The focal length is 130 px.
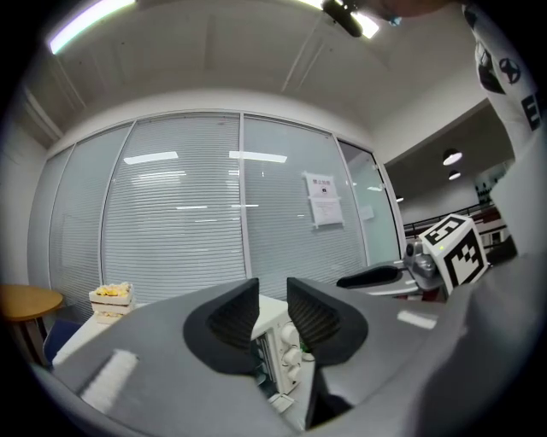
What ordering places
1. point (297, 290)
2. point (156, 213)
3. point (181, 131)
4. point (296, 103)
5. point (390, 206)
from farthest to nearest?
point (390, 206), point (296, 103), point (181, 131), point (156, 213), point (297, 290)

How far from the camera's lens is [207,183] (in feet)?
2.555

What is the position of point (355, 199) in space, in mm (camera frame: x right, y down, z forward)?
(808, -181, 1184)

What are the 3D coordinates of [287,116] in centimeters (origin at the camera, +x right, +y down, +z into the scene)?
(13.0, -110.6, 119.8)

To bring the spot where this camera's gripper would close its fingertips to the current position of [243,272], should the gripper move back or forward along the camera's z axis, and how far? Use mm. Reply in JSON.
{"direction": "forward", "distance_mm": 606}

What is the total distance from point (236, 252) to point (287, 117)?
1425 millimetres

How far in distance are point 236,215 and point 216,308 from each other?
763mm

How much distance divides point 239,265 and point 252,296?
69.0 cm

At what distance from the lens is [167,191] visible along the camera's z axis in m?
0.684

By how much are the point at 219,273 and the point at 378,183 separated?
2287 mm

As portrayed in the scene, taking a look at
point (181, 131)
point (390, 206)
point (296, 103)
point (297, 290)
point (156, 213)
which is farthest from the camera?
point (390, 206)

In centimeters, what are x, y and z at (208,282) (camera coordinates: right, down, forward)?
(-38.2, 37.5, 64.4)

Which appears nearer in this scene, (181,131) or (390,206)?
(181,131)

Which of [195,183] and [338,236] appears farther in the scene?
[338,236]

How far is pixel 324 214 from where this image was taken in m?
1.003

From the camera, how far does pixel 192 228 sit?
688 millimetres

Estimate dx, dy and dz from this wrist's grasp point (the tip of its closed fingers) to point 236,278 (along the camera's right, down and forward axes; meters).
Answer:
(-0.239, 0.310, 0.586)

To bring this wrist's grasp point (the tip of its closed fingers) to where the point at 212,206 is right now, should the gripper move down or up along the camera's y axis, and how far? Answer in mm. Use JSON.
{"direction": "up", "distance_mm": 116}

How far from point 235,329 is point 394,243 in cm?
224.3

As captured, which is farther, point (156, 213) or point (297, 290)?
point (156, 213)

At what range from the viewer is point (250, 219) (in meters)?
0.817

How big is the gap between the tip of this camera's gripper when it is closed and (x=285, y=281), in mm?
775

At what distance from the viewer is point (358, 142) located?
1.548 m

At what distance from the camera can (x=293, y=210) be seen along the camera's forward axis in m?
0.933

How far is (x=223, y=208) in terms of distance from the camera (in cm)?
77.4

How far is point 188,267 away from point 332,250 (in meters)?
1.006

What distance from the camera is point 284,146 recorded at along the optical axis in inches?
41.87
